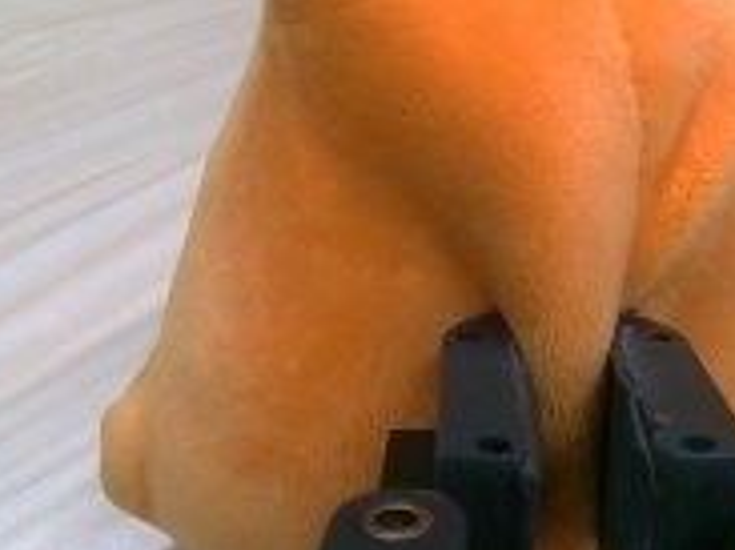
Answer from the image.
The vector from the orange cushion at (x=596, y=166) to pixel (x=82, y=535) has a length of 5 in.
Of pixel (x=194, y=166) and pixel (x=403, y=150), nearest the camera position is pixel (x=403, y=150).
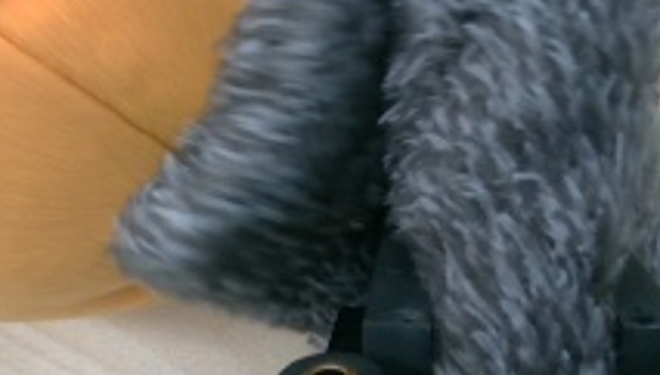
The vector from pixel (x=444, y=48) to the fur at (x=525, y=212) has a length of 1 in.
Of the fur at (x=525, y=212) and pixel (x=94, y=323), nearest the camera position is the fur at (x=525, y=212).
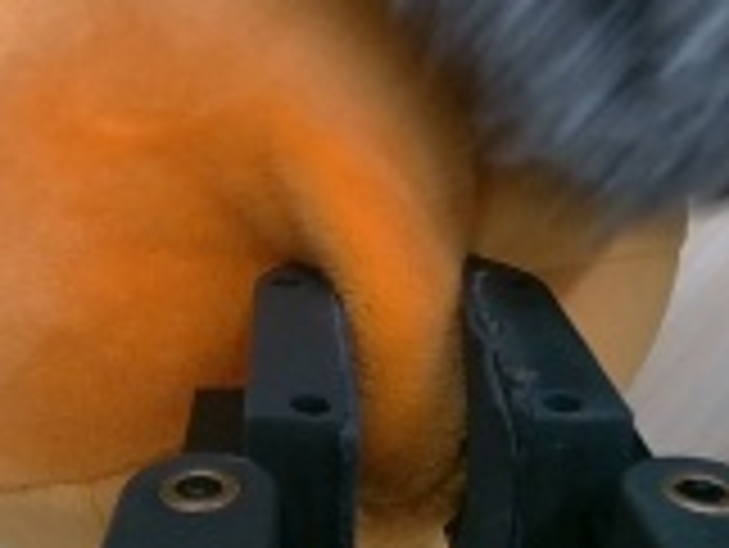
The vector from the orange plush cloth at (x=97, y=224) to pixel (x=364, y=233) has a length of 1 in.
